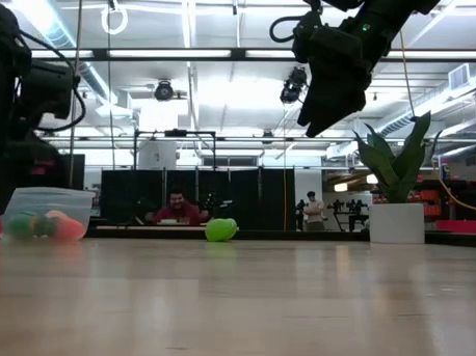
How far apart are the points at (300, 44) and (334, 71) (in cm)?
8.7
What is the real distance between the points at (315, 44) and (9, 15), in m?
0.403
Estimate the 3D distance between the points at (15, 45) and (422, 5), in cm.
52.6
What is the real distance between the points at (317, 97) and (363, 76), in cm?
7.5
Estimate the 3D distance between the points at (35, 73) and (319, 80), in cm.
38.2
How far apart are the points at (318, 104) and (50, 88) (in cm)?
36.4
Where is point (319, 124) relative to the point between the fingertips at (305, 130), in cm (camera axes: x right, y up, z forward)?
2.7, 1.2, 2.0
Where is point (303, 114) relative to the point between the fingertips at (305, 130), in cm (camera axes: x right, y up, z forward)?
-1.2, 1.4, -3.3
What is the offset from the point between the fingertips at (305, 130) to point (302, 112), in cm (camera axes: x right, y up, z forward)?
-1.3, 1.7, -3.2
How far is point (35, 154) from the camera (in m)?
0.431
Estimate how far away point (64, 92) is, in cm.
49.0
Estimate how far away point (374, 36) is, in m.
0.408
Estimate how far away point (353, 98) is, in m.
0.516
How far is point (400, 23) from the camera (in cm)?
41.1
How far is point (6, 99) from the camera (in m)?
0.463
